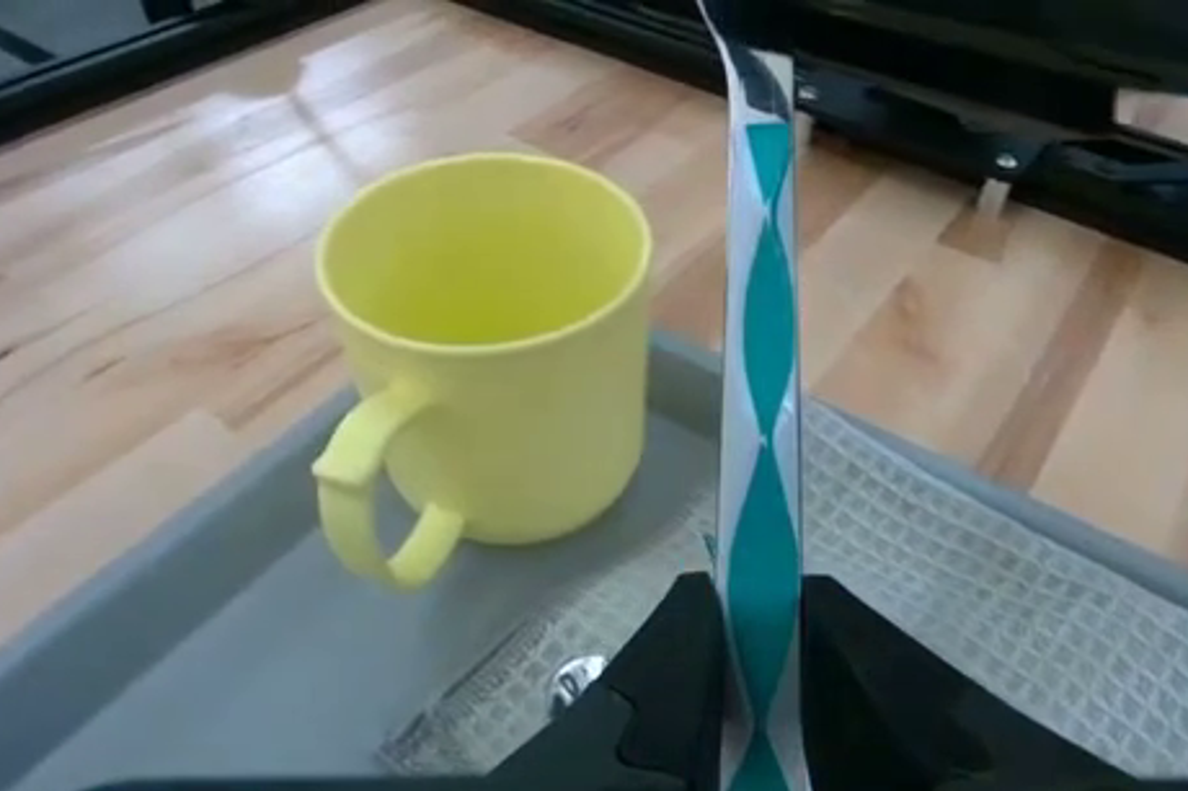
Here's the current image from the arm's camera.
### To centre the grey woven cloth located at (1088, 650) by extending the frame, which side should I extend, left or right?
Right.

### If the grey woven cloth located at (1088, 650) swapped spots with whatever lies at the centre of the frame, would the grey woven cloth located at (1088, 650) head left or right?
Left.

